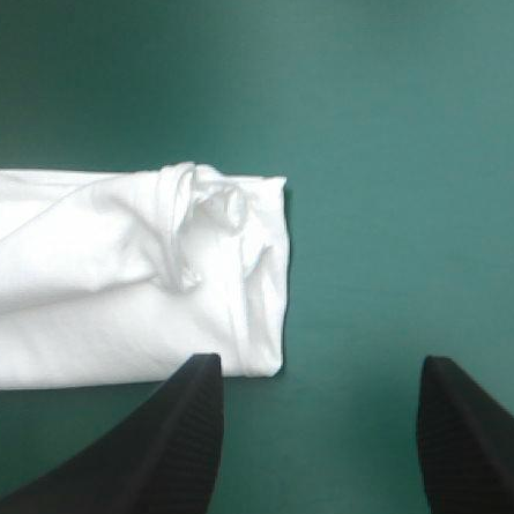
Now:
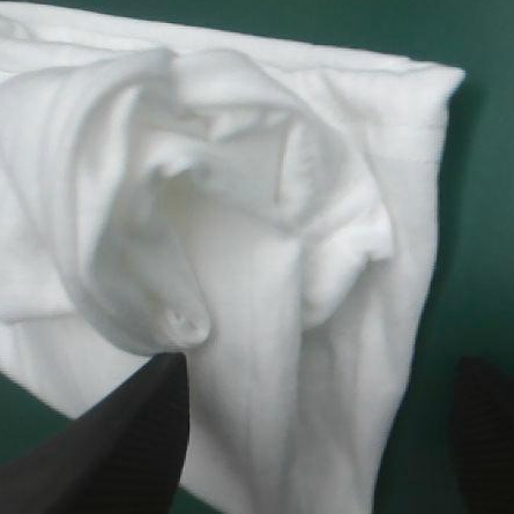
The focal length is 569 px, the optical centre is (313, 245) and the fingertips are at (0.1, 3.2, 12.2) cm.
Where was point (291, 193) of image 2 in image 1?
[233, 219]
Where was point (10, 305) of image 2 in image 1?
[106, 277]
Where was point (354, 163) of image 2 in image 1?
[250, 212]
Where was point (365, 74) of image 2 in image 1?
[247, 183]
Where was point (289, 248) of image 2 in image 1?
[235, 241]
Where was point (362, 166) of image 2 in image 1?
[253, 214]
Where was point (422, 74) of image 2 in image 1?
[269, 180]
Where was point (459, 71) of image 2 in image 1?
[284, 177]
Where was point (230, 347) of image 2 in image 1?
[213, 286]
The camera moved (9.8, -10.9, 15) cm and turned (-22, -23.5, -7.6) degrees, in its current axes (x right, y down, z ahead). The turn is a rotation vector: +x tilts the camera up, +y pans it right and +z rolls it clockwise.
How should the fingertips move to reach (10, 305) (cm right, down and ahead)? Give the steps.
Match in image 1: (106, 277)
Lens distortion: small
Without the rotation = (106, 277) rotated by (22, 23.5, 7.6) degrees = (358, 41)
Parallax in x = 358 - 10 = 348 px
Pixels from centre = 358 - 313 = 45 px
Depth = (focal length · move right - pixels from centre · move ahead) / parallax = (569 · 9.8 - 45 · 15) / 348 = (5576.2 - 675) / 348 = 4901.2 / 348 = 14.1 cm
Right of the camera = (x - centre x) · depth / focal length = (10 - 313) · 14.1 / 569 = -7.5 cm
Down from the camera = (y - centre y) · depth / focal length = (305 - 245) · 14.1 / 569 = 1.5 cm
From the fingertips = (right, down, depth) - fingertips = (-7.5, 1.5, 14.1) - (0.1, 3.2, 12.2) = (-7.6, -1.7, 1.9) cm
Between the fingers? no
